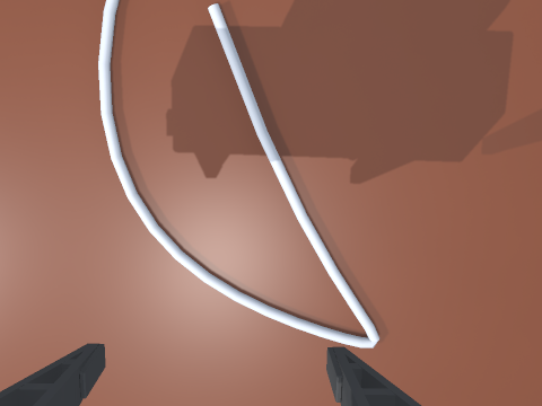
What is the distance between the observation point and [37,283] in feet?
0.760

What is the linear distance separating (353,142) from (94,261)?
0.145 metres

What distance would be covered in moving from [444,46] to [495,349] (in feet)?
0.496

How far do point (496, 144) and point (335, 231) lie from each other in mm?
84

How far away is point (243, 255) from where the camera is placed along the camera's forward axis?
0.743 feet

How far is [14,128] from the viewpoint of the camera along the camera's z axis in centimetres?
21.7

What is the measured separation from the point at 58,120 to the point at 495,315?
238 mm

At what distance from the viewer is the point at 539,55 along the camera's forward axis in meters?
0.207

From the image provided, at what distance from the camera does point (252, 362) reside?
23.7 cm

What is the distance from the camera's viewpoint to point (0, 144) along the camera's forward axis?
21.9 cm

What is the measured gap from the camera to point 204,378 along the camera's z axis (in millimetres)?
239

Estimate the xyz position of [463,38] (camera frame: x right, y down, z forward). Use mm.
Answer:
(86, -74, 206)

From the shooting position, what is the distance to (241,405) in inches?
9.52

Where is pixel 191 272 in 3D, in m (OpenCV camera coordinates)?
(-0.041, 0.036, 0.229)

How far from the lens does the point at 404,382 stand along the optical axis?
0.778ft

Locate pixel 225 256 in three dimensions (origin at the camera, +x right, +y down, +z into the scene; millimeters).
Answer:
(-23, 27, 227)
